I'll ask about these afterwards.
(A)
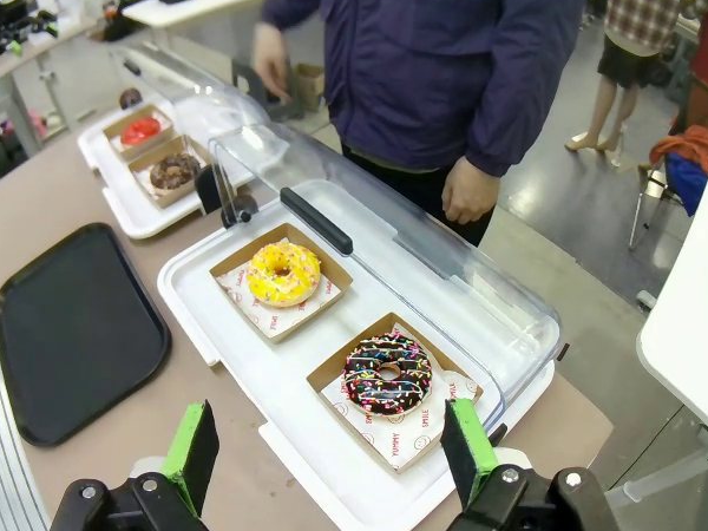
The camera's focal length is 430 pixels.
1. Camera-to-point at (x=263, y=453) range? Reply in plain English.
42 cm.
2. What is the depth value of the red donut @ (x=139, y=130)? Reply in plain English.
It's 78 cm away.
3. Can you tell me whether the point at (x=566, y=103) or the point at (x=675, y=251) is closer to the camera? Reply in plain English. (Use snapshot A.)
The point at (x=675, y=251) is closer.
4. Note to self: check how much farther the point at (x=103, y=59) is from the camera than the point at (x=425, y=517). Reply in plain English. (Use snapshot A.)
Around 253 cm deeper.
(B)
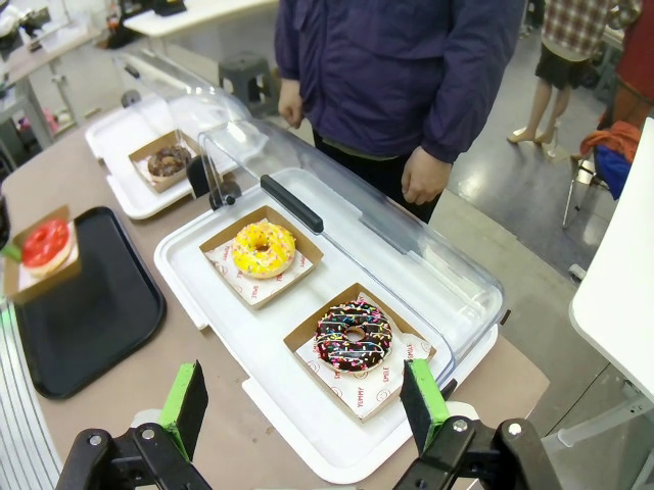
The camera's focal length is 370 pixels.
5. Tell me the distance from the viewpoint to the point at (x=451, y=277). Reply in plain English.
Approximately 35 cm.
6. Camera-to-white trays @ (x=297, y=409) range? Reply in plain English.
About 41 cm.
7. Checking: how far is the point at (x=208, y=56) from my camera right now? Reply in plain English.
Estimated at 295 cm.
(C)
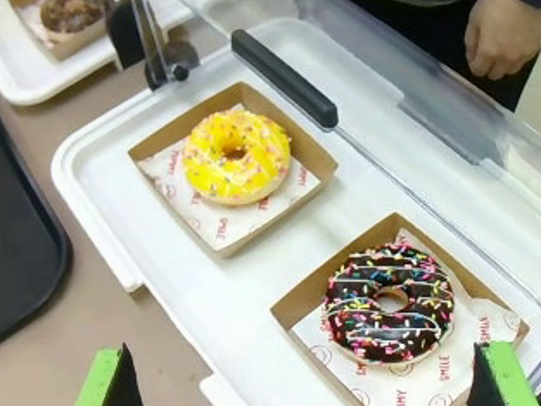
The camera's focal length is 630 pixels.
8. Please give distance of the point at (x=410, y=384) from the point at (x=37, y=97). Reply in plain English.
Around 46 cm.
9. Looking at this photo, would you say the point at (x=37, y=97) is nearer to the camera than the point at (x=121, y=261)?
no
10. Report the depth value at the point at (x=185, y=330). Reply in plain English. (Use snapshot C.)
Estimated at 47 cm.
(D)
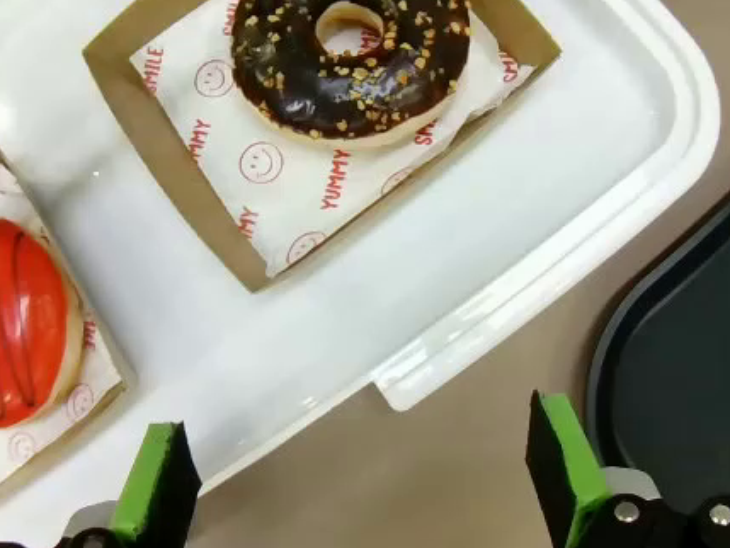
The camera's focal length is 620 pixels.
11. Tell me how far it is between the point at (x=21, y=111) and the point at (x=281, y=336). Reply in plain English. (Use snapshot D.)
Roughly 17 cm in a straight line.
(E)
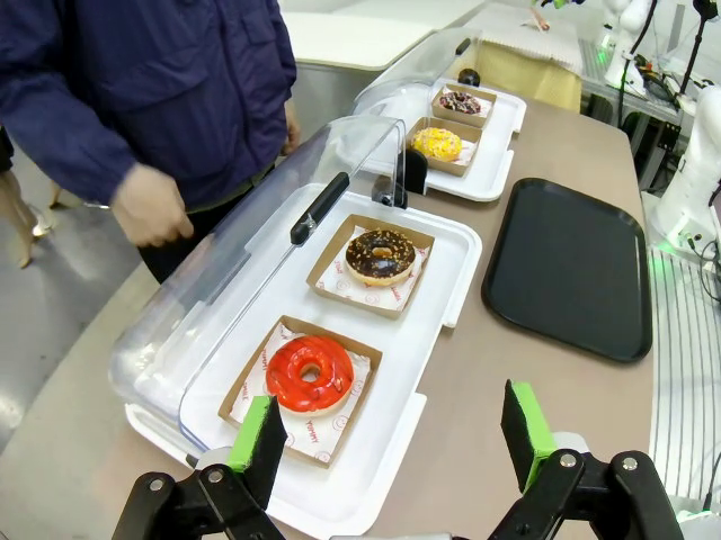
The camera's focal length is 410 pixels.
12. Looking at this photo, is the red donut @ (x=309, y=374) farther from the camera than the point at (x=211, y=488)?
yes
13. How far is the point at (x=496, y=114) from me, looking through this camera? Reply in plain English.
Its depth is about 88 cm.
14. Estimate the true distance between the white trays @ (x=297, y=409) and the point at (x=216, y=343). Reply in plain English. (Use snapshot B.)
Somewhere around 15 cm.
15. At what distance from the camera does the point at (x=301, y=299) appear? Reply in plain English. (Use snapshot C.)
46 cm, roughly.
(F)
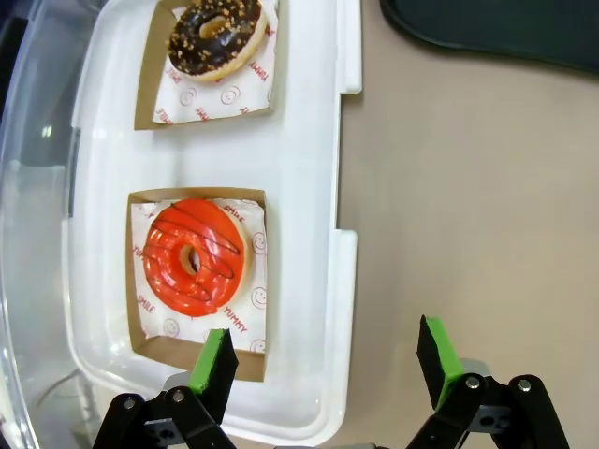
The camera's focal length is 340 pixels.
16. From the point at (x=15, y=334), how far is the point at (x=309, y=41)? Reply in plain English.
~39 cm
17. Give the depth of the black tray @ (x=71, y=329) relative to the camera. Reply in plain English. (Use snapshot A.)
That's 52 cm.
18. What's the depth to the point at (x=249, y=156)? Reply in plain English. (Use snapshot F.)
Looks like 27 cm.
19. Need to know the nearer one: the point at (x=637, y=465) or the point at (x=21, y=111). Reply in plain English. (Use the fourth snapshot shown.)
The point at (x=637, y=465), by the look of it.
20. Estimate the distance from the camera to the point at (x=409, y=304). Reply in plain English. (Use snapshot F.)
Looks like 24 cm.
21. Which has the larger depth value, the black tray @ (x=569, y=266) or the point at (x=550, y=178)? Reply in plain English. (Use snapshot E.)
I think the point at (x=550, y=178).
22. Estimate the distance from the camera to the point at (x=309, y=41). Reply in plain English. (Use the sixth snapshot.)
Somewhere near 25 cm.
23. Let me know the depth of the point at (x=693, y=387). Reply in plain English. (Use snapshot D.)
Roughly 22 cm from the viewpoint.
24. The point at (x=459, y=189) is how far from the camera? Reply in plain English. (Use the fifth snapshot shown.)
Somewhere near 65 cm.
